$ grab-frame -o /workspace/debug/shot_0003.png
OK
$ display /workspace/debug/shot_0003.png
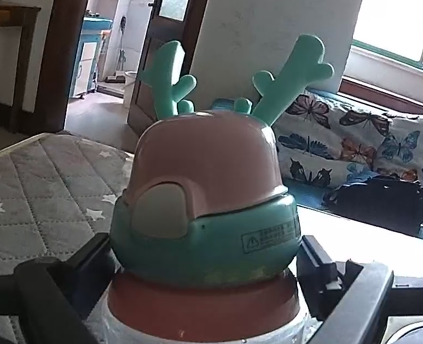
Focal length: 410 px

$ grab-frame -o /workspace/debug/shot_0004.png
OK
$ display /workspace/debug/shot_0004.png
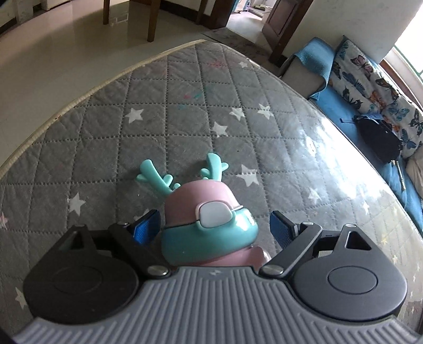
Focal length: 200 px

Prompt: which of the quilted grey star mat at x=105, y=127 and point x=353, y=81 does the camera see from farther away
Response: point x=353, y=81

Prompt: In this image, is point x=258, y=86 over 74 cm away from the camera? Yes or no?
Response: no

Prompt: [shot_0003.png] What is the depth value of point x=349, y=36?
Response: 206 cm

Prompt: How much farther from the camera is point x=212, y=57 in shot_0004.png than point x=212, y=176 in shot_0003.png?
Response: 25 cm

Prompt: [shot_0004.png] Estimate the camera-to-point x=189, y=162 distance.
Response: 25 cm

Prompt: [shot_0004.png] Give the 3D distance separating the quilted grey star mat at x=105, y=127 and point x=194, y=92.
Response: 15 cm

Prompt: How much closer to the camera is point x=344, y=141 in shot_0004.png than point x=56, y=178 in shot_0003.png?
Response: 15 cm

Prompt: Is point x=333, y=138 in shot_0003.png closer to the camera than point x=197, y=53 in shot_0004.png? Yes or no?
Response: no

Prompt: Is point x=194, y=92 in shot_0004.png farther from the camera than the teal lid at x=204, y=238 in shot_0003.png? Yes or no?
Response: yes

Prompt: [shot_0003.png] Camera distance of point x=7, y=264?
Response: 34 cm

